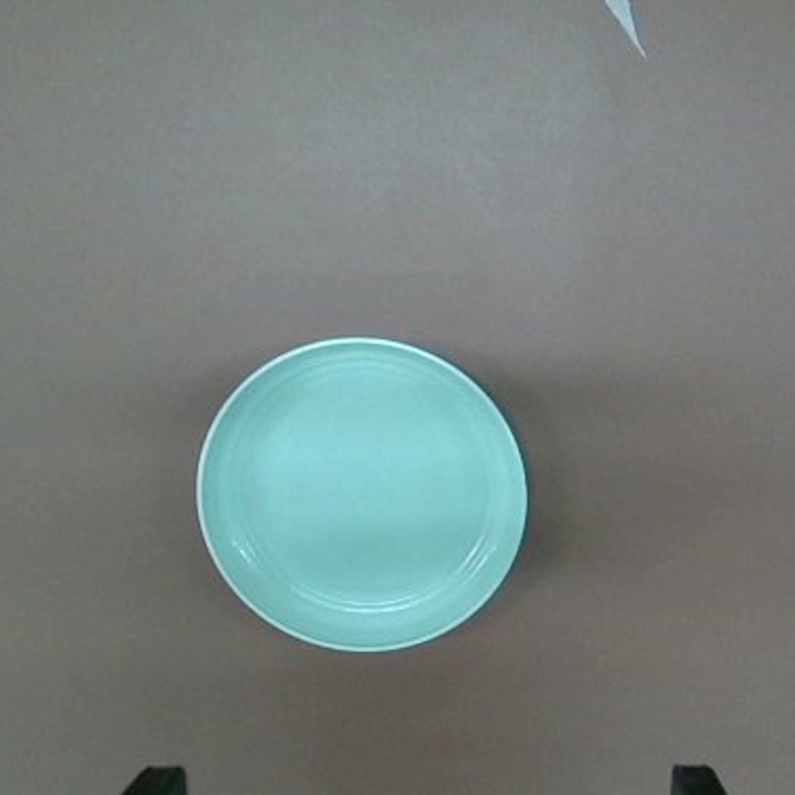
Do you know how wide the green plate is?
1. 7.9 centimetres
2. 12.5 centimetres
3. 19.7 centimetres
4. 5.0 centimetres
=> 3.
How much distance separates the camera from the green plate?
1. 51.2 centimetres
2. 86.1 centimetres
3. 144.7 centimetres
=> 1.
